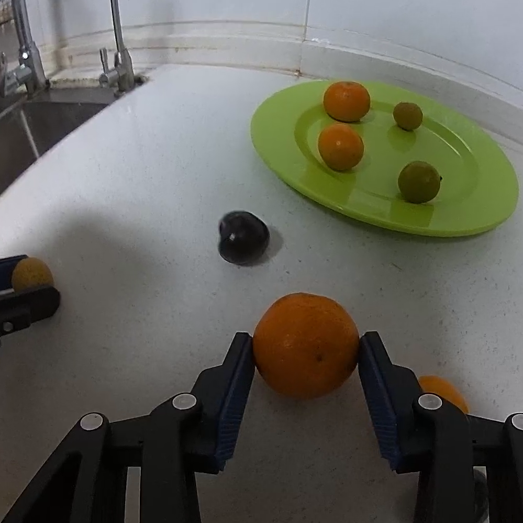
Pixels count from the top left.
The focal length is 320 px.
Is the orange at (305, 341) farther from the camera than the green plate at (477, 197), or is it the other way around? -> green plate
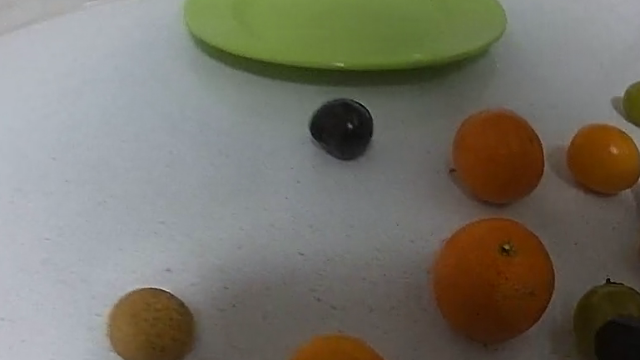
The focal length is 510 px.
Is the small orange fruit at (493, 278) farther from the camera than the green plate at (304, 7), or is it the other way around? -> green plate
